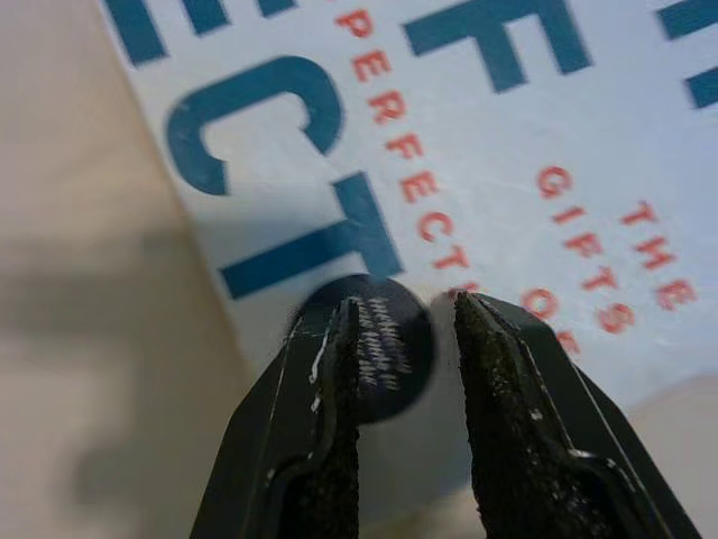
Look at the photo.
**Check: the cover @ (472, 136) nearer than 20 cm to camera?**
Yes.

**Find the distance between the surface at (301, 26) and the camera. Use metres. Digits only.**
0.108

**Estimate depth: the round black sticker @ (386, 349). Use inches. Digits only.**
4.2

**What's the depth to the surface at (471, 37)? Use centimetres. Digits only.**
10.9

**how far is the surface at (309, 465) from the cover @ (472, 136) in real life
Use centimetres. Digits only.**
8.2

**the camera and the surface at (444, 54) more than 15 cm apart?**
No.

